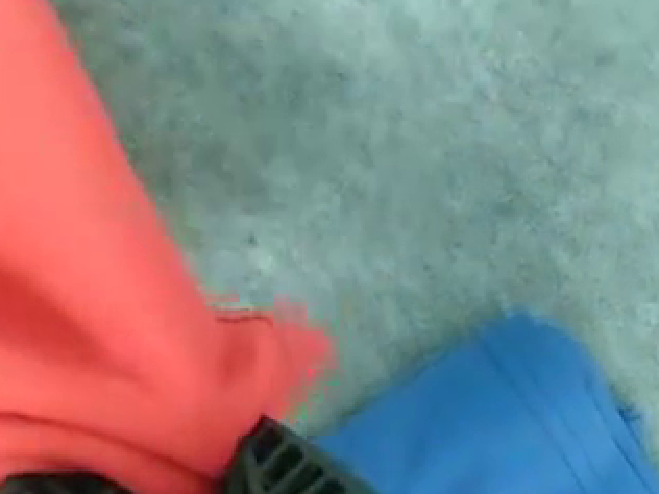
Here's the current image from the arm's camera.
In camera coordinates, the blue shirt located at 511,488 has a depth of 29.4 cm.
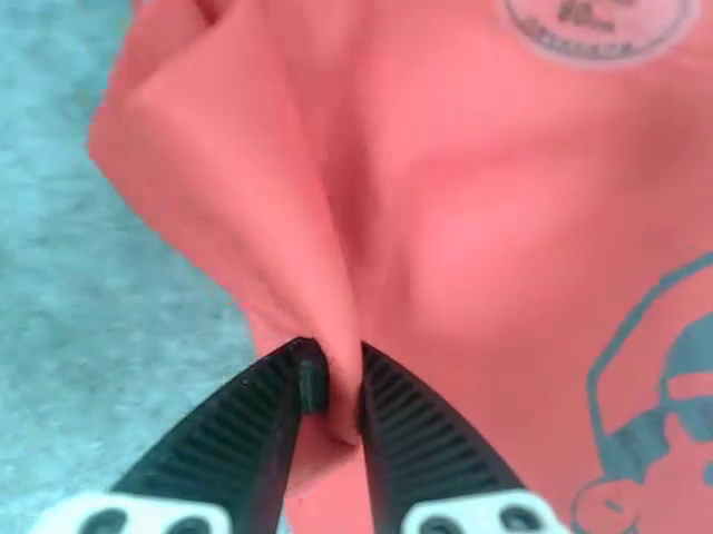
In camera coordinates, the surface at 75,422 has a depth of 15.0 cm.
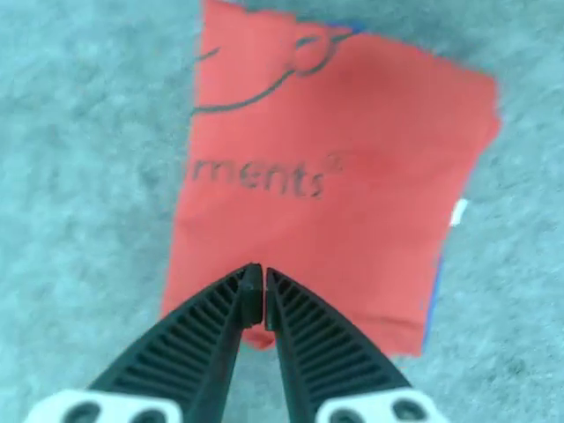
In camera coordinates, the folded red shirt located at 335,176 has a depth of 20.9 cm.
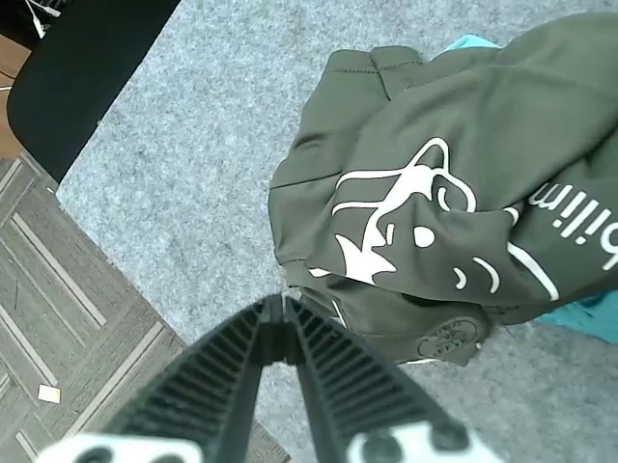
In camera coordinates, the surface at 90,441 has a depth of 7.2 cm.
